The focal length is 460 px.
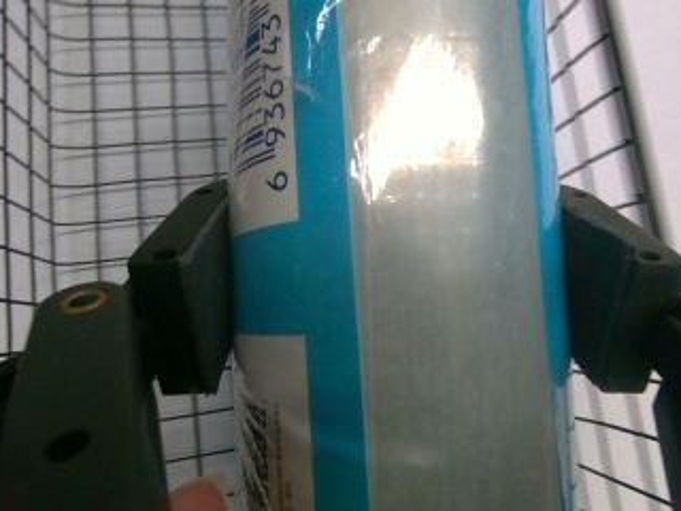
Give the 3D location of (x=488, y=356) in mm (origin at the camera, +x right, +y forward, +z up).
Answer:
(24, 73, -16)

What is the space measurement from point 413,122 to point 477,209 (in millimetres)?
18

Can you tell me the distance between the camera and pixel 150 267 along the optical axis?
0.253 ft

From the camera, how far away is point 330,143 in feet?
0.252

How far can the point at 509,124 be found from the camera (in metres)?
0.078

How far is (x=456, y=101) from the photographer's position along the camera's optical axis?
7.7 centimetres

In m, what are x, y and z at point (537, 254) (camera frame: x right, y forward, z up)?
(0.034, 0.077, 0.000)

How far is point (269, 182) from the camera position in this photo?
0.267ft

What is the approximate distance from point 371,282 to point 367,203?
1.3 cm

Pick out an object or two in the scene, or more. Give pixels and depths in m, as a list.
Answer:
- shiny blue-and-silver roll [411, 256]: 0.074 m

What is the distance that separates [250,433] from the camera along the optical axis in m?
0.084

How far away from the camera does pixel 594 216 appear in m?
0.087

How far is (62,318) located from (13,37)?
19.9 cm

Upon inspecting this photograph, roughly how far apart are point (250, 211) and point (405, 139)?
0.031m

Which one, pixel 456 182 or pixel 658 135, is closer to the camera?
pixel 456 182

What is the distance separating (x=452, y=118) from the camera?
0.077 m

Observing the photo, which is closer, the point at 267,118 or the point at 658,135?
the point at 267,118
